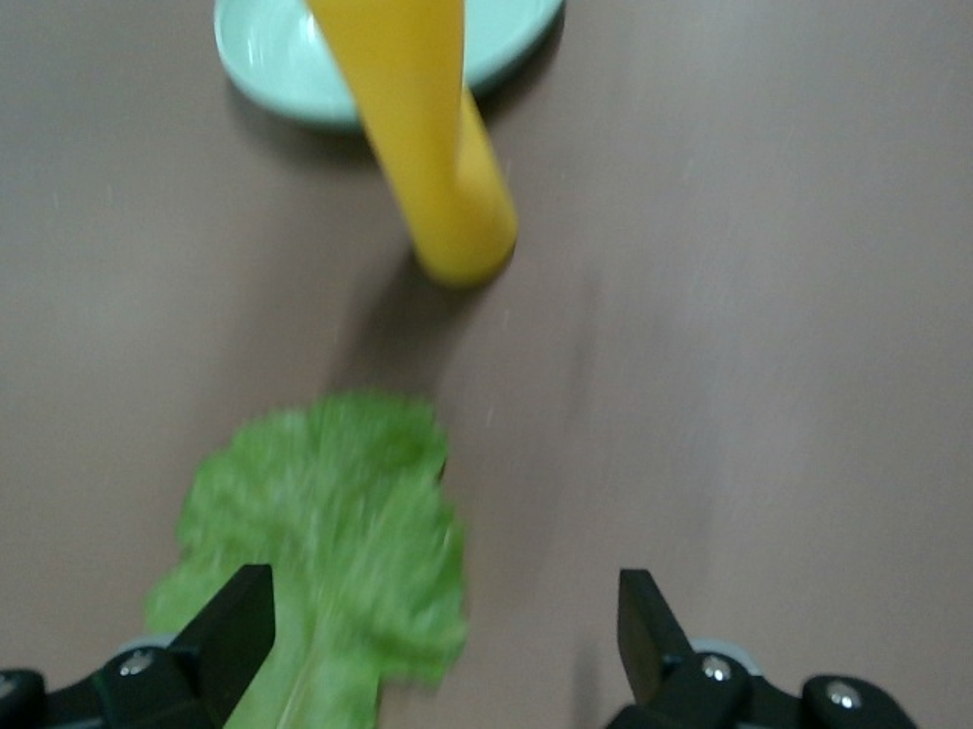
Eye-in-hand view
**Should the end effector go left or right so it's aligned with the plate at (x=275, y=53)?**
Left.

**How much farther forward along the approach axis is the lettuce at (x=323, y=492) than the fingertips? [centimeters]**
5.9 centimeters.

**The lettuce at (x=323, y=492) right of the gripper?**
No.

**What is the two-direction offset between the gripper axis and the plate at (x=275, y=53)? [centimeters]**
Left by 10.7 centimeters, then up by 21.5 centimeters.

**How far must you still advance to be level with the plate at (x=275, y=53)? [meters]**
0.190 meters.

